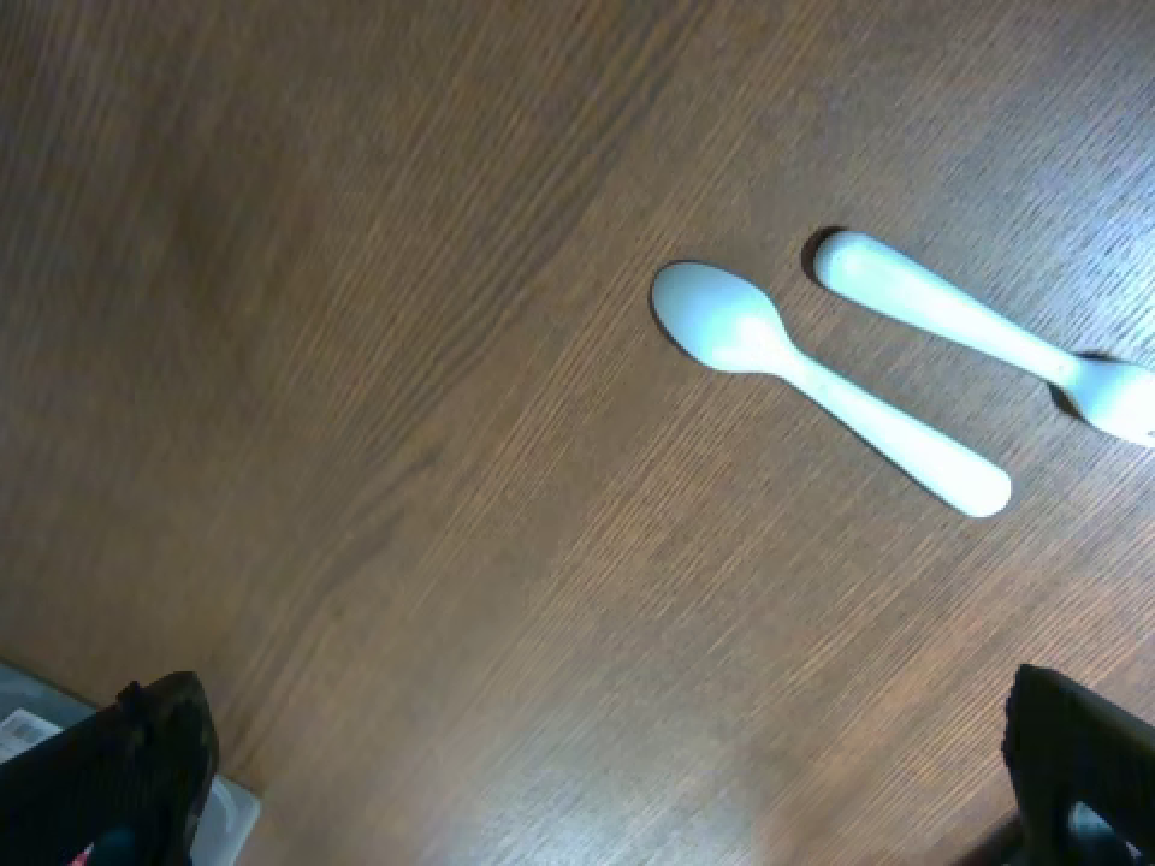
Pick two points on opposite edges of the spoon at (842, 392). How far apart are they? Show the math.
Physical size ≈ 15.8 cm
Edge pixels: (656, 281), (1009, 493)
Apparent size = √((1009 - 656)² + (493 - 281)²) = 412 px
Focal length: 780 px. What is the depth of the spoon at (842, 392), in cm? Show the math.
Depth = focal length · physical size / apparent size = 780 · 15.8 / 412 = 29.9 cm
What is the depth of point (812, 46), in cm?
25.9
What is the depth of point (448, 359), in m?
0.309
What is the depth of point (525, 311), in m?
0.300
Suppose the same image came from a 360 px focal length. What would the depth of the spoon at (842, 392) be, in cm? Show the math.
Depth = focal length · physical size / apparent size = 360 · 15.8 / 412 = 13.8 cm
